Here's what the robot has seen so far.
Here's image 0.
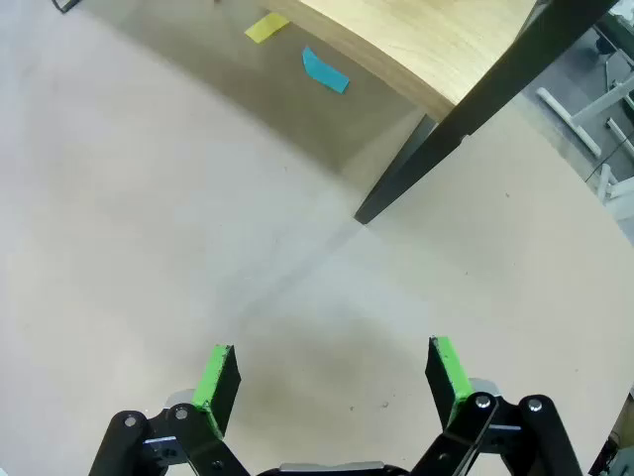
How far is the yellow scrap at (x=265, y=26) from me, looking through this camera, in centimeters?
The range from the camera to the yellow scrap at (x=265, y=26) is 28.3 cm.

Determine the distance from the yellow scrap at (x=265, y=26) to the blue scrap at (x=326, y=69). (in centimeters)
The estimated distance from the blue scrap at (x=326, y=69) to the yellow scrap at (x=265, y=26) is 7.5 cm.

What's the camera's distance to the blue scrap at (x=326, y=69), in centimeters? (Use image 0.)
Measured from the camera, the blue scrap at (x=326, y=69) is 28.0 cm away.

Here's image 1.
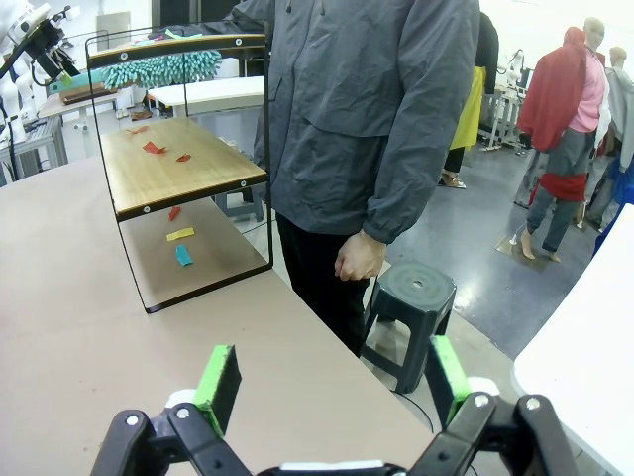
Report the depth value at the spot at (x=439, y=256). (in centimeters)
From the viewpoint of this photo, the spot at (x=439, y=256) is 215.9 cm away.

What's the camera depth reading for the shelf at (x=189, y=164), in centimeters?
Along the camera's viewing axis, the shelf at (x=189, y=164) is 49.0 cm out.

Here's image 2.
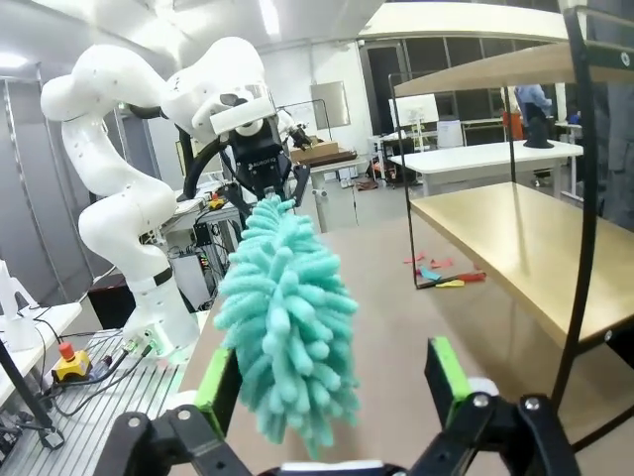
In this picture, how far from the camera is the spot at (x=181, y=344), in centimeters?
The estimated depth of the spot at (x=181, y=344) from the camera is 79.8 cm.

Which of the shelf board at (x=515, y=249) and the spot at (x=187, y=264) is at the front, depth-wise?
In this photo, of the shelf board at (x=515, y=249) and the spot at (x=187, y=264), the one closer to the camera is the shelf board at (x=515, y=249).

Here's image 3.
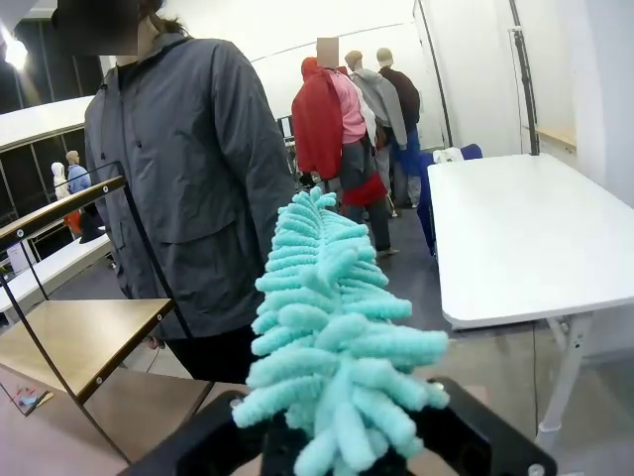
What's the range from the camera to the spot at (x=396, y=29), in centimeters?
In this image, the depth of the spot at (x=396, y=29) is roughly 430.1 cm.

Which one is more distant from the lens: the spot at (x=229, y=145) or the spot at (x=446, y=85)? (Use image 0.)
Between the spot at (x=229, y=145) and the spot at (x=446, y=85), the one lying at greater depth is the spot at (x=229, y=145).

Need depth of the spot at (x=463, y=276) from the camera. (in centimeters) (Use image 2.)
Looking through the camera, the spot at (x=463, y=276) is about 61.4 cm away.

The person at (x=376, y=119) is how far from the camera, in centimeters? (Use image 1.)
The person at (x=376, y=119) sits 57.5 cm from the camera.

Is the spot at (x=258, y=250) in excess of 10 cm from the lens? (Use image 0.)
yes

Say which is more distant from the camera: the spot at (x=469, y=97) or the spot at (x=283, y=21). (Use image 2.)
Ranking the spot at (x=469, y=97) and the spot at (x=283, y=21) by depth, the farther comes out as the spot at (x=469, y=97).

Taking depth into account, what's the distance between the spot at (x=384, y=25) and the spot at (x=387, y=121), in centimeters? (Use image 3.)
From the spot at (x=384, y=25) to the spot at (x=387, y=121) it is 234.5 cm.

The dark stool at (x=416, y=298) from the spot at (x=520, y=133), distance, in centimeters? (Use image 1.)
In the real scene, the dark stool at (x=416, y=298) and the spot at (x=520, y=133) are separated by 454.2 cm, point to point.

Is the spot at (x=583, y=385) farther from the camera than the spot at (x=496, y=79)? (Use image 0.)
yes

